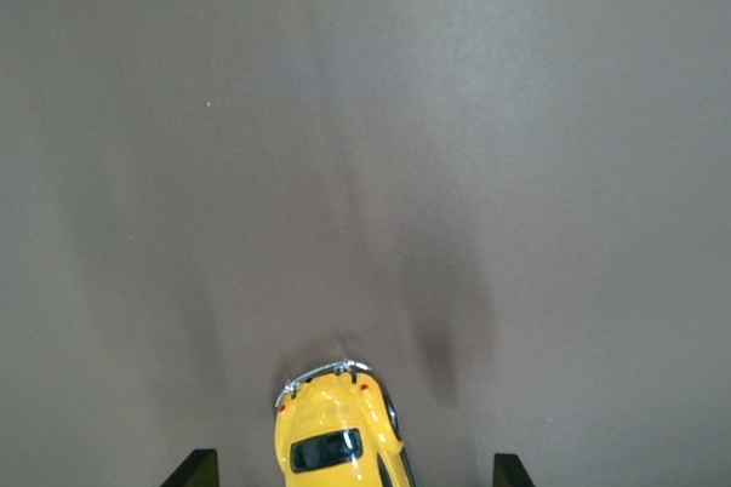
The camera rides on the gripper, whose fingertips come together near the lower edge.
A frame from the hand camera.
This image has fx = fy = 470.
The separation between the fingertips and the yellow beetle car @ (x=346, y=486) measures 0.4 in.
